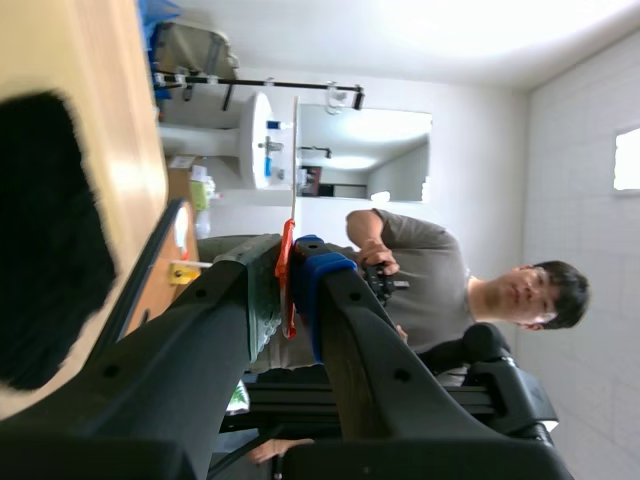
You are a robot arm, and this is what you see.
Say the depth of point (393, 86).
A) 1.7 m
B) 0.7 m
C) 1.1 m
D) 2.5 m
D
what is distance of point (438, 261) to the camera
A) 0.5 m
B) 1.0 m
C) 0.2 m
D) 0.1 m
B
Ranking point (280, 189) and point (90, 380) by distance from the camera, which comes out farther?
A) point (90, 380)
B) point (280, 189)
B
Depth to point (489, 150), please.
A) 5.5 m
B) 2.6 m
B
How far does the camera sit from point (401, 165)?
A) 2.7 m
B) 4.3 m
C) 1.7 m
A
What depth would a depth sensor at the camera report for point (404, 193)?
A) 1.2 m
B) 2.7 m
B
